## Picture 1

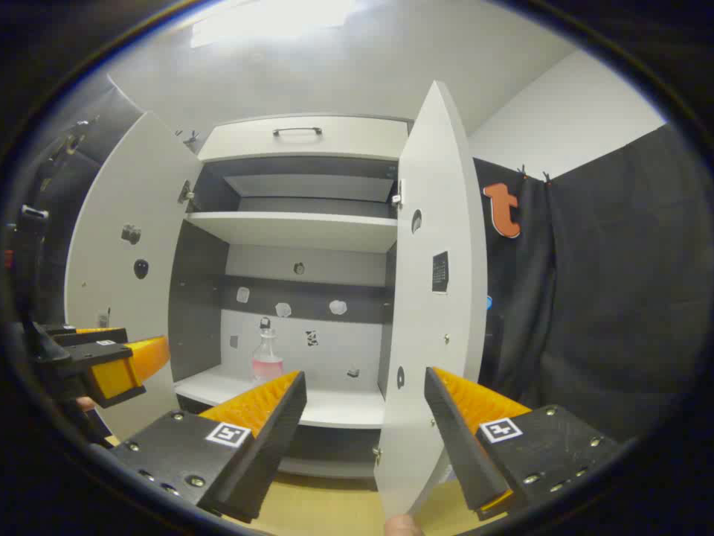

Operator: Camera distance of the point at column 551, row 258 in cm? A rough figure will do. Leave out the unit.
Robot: 70
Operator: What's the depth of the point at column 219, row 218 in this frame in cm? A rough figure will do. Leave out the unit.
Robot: 44
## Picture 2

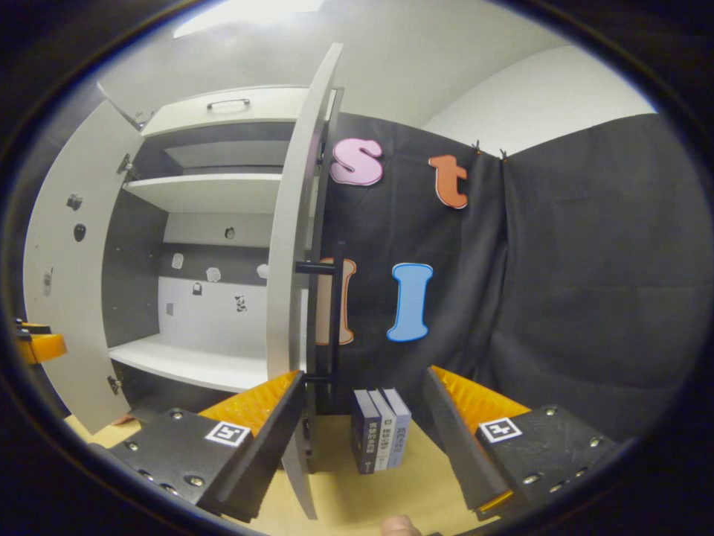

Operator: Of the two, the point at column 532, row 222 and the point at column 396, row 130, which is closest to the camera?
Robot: point at column 532, row 222
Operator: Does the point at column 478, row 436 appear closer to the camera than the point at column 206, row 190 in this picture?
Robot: Yes.
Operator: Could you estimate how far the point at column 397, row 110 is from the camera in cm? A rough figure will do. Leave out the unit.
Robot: 160
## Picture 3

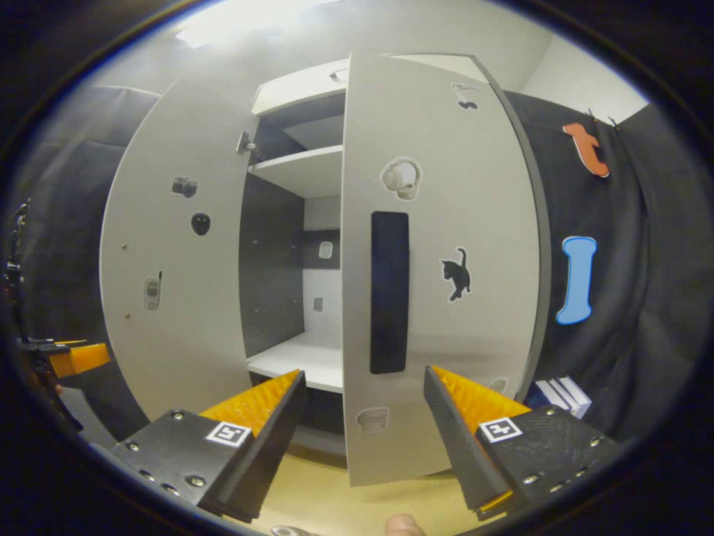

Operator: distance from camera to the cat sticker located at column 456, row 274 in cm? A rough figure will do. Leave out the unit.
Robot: 23
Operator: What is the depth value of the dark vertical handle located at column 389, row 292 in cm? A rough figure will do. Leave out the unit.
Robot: 22
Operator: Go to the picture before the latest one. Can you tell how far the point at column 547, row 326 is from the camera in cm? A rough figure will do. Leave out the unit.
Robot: 53
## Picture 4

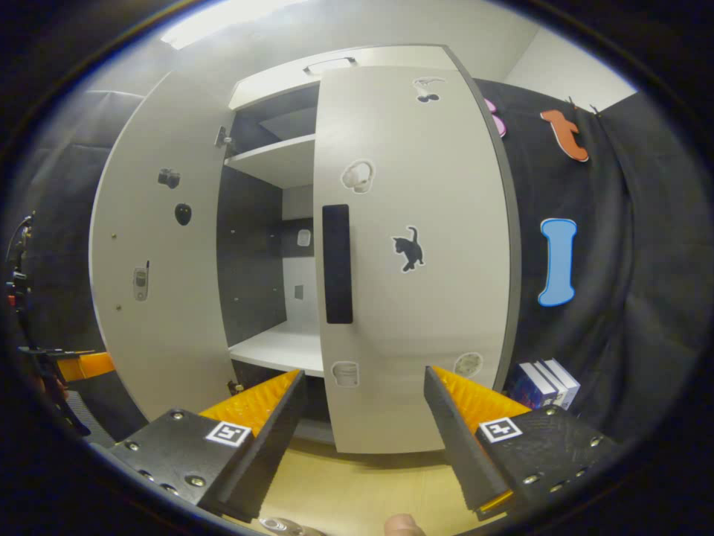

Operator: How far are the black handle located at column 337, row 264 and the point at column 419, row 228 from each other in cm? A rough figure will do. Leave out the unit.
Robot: 10
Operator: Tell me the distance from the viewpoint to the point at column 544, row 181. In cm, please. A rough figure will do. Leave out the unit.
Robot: 51
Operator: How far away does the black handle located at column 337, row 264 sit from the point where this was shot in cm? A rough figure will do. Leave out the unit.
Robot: 27
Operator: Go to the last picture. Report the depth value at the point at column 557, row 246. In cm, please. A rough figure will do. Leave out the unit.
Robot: 52
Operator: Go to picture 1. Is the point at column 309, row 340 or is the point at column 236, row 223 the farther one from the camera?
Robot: point at column 309, row 340
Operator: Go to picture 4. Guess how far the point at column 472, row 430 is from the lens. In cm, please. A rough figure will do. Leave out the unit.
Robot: 7
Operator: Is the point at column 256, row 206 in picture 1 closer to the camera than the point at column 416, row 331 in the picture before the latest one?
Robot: No.
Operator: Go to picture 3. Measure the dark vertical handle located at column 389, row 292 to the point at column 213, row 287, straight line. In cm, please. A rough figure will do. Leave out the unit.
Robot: 30
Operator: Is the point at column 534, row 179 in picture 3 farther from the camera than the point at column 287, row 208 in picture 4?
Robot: No.
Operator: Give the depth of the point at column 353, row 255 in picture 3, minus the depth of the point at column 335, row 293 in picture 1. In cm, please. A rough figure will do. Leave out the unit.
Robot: -48
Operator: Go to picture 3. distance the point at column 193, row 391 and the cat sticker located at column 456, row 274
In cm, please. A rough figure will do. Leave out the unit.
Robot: 43
